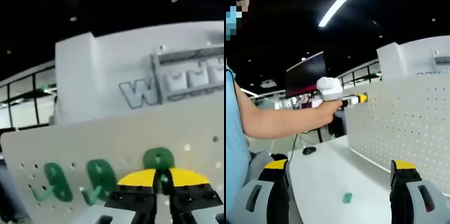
Operator: Which is at a greater distance from the camera, the spot at pixel x=194, y=37 or the spot at pixel x=212, y=163?
Robot: the spot at pixel x=194, y=37
Operator: If I drew a straight line from the spot at pixel x=114, y=84 to the green hook at pixel x=159, y=160, how long would it be?
Robot: 2.558 meters
Operator: Based on this photo, what's the distance between the spot at pixel x=218, y=66 and the spot at pixel x=107, y=206?
Robot: 2.241 meters
Operator: Can you tell if the spot at pixel x=114, y=84 is closer to the camera than the green hook at pixel x=159, y=160? (yes/no)
Robot: no
Operator: i need the depth for the spot at pixel x=218, y=66
Robot: 1.683 meters
Operator: How far is the spot at pixel x=63, y=112 from where the picture was taken?
Robot: 2.497 meters
